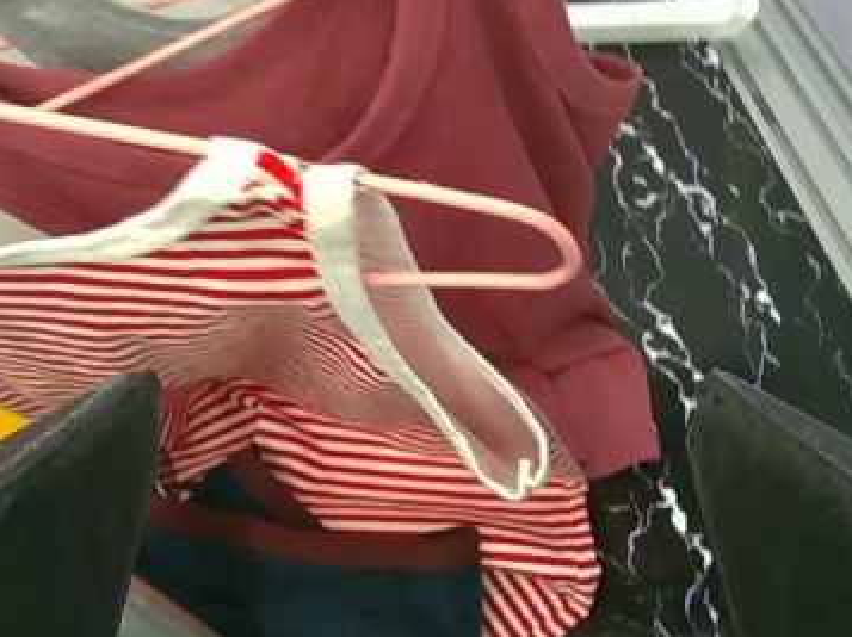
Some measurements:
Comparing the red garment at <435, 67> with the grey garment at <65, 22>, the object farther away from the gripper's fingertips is the grey garment.
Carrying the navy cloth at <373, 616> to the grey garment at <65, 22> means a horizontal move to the left in the frame.
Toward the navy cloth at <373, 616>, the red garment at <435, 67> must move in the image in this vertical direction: down.
